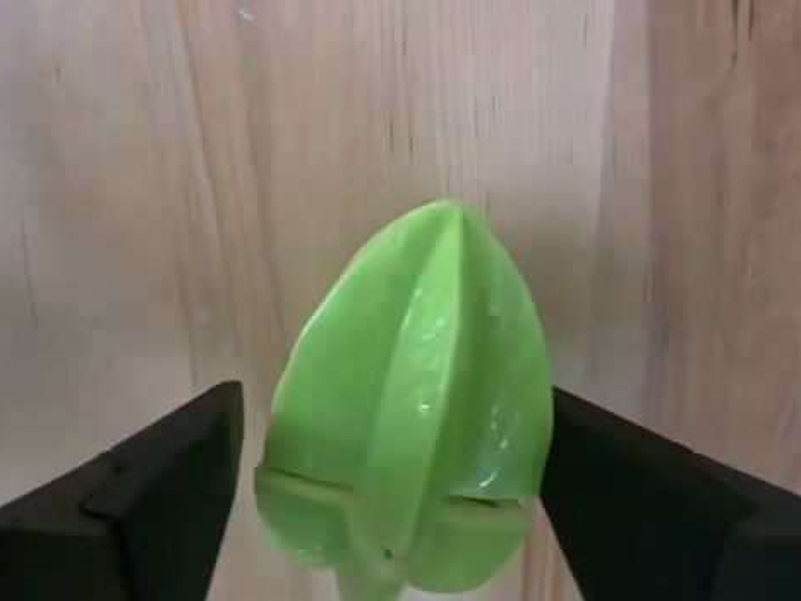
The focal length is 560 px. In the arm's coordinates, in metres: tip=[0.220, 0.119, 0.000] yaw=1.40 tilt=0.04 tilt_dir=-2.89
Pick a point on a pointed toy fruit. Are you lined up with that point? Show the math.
Pointed toy fruit: at (409, 404)
Spot straight below the gripper: (394, 411)
Offset right in the image ~ 0.001 m
Offset up in the image ~ 0.012 m
Image right, in the arm's axes = (cos(yaw), sin(yaw)) = (cos(1.40), sin(1.40)) = (0.170, 0.985)
Image up, in the arm's axes = (-sin(yaw), cos(yaw)) = (-0.985, 0.170)
Move = offset right * image right + offset up * image up = 0.001 * (0.170, 0.985) + 0.012 * (-0.985, 0.170) = (-0.012, 0.003) m
Goal = tip + move = (0.220, 0.119) + (-0.012, 0.003) = (0.208, 0.122) m
Distance to move = sqrt((-0.012)**2 + 0.003**2) = 0.012 m
Lined up (within 0.02 m)? 0.012 < 0.02, so yes
